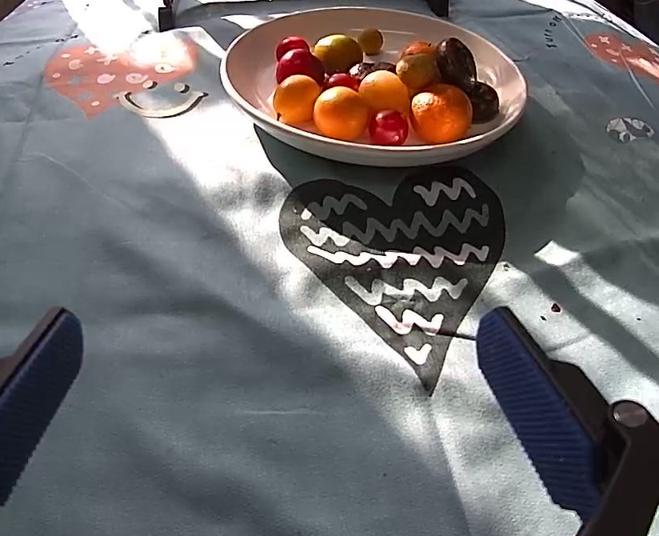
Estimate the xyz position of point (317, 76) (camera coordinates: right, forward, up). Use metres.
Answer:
(-0.008, 0.366, 0.150)

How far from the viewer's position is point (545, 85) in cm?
42.4

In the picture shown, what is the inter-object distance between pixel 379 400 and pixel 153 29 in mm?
479

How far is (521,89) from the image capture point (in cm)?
36.3

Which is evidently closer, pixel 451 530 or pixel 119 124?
pixel 451 530

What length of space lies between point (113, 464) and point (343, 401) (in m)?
0.110

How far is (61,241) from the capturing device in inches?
10.87

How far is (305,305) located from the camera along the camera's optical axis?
0.264 meters

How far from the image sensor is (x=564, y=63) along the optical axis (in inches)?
17.60

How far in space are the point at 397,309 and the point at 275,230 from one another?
90 mm

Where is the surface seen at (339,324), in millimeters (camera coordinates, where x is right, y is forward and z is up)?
(5, 257, -30)

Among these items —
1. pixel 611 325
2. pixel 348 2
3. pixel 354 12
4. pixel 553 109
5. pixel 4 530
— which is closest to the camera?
pixel 4 530

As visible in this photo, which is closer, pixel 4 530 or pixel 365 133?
pixel 4 530

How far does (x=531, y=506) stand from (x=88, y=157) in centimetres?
35.6

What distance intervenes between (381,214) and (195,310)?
13.0cm

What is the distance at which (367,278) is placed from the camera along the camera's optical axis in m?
0.277

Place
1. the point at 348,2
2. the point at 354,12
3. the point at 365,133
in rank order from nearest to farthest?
the point at 365,133, the point at 354,12, the point at 348,2

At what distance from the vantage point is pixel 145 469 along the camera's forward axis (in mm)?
197

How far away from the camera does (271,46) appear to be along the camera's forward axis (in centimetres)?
41.9

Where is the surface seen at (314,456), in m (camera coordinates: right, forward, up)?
(-0.005, 0.209, -0.085)

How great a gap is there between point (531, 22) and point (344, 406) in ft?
1.745

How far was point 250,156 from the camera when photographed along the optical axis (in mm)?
340

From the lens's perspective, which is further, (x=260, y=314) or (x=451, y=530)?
(x=260, y=314)
